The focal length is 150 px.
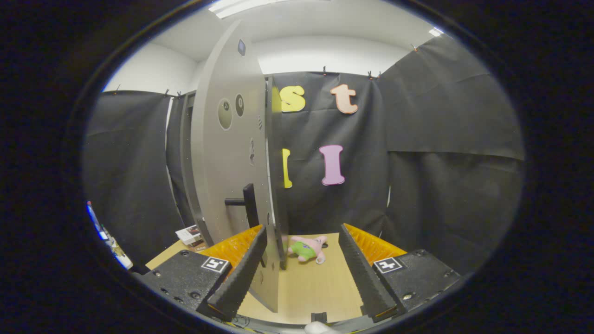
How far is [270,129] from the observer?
476 mm

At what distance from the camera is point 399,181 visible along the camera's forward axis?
2.945ft

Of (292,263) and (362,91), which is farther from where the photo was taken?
(362,91)

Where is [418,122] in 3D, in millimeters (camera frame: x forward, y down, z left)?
(644, -315, -701)

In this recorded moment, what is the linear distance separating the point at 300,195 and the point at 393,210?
733 millimetres

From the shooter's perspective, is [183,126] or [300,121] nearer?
[183,126]

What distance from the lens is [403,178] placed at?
85.7 centimetres

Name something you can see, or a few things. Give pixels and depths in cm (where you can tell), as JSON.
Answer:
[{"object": "grey shoe cabinet door", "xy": [227, 153]}, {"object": "small white box", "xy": [189, 234], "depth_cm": 65.4}]

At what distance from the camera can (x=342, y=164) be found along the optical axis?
1.040 m

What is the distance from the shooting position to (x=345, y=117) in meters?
1.003

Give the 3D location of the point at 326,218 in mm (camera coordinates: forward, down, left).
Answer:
(1100, 451, -199)

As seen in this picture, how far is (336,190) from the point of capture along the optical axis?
1.067 meters

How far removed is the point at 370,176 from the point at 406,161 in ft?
0.996

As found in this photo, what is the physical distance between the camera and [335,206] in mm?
1084

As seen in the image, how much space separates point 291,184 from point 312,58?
4.484ft

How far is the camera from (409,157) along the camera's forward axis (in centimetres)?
78.2

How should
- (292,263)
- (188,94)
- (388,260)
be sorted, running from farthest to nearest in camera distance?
(292,263)
(188,94)
(388,260)

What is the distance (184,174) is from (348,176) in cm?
100.7
